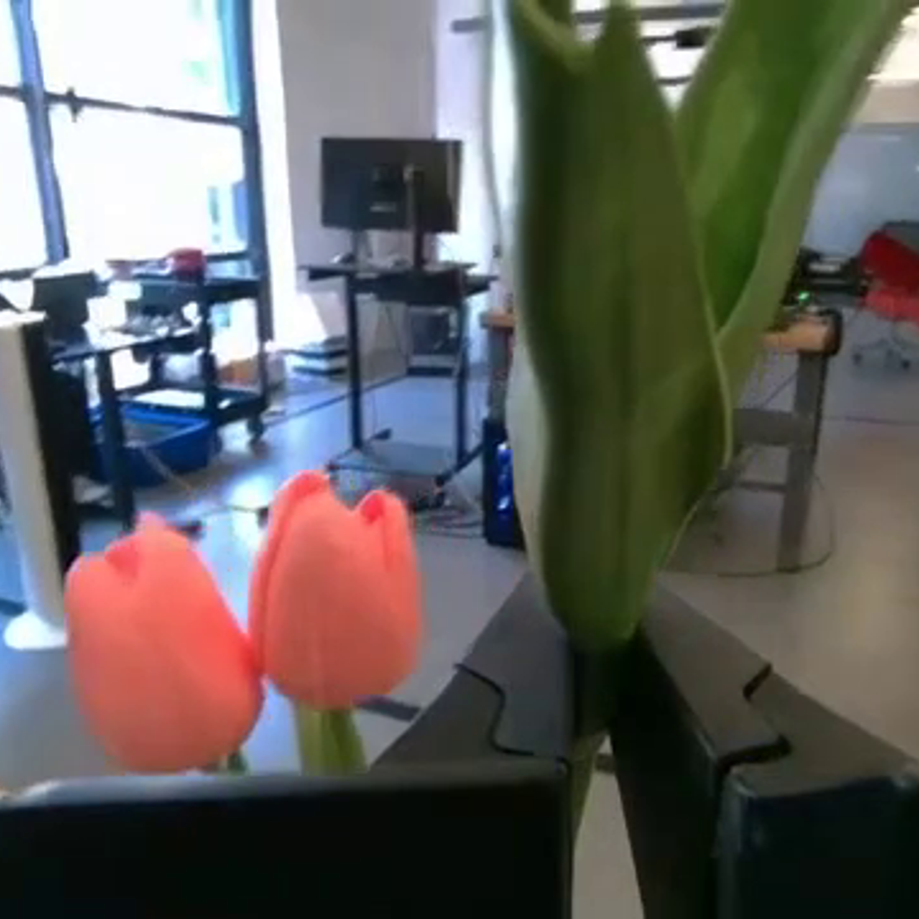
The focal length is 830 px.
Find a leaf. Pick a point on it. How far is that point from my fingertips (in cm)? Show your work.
Where the fingertips would meet: pixel (611, 602), depth ≈ 10.9 cm
Leaf: pixel (619, 417), depth ≈ 7.5 cm
Ahead = object depth - fingertip depth = 7.5 - 10.9 = -3.4 cm
Right of the fingertips ≈ -0.3 cm
Down from the fingertips ≈ -2.2 cm
Straight-line distance = √(ahead² + right² + down²) = √((-3.4)² + (-0.3)² + (-2.2)²) = 4.1 cm
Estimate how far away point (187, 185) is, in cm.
469.5
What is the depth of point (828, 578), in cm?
307.1
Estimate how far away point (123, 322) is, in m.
3.487
